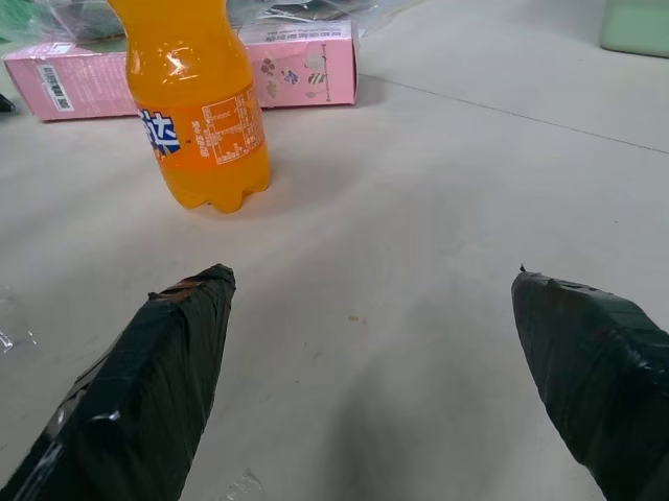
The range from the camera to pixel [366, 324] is 16 cm.
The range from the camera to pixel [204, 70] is 19 cm.
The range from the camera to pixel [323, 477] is 12 cm.
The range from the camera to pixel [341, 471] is 12 cm.
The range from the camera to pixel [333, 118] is 31 cm.
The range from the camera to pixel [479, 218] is 21 cm.
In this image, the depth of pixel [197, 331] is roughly 8 cm.
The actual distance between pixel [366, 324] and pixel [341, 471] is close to 6 cm.
